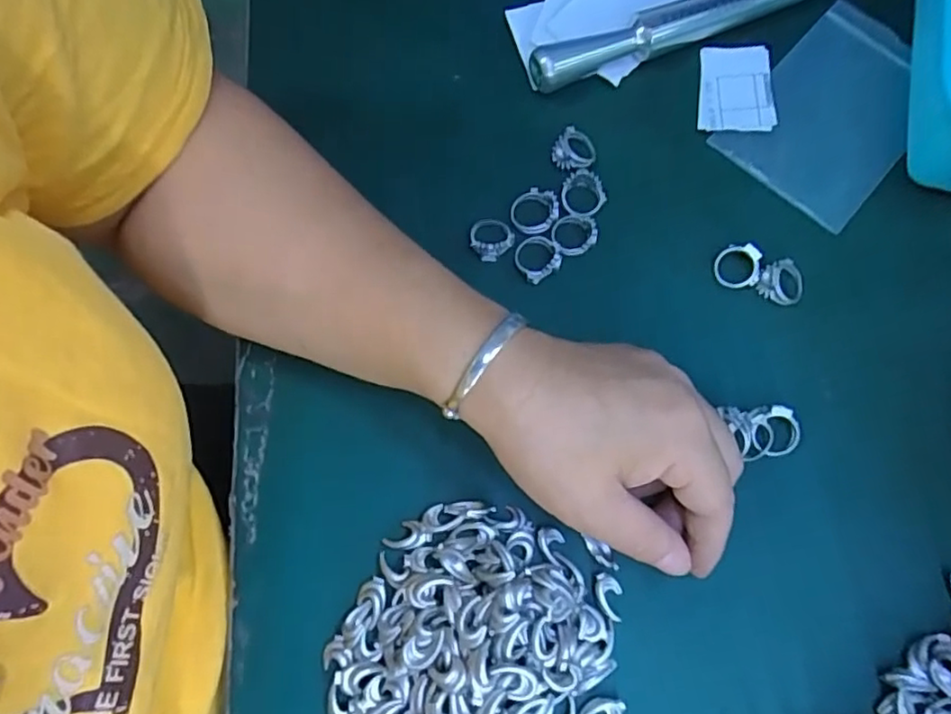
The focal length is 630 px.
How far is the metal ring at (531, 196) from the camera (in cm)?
31.3
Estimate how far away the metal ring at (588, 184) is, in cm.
31.4
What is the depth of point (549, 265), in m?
0.301
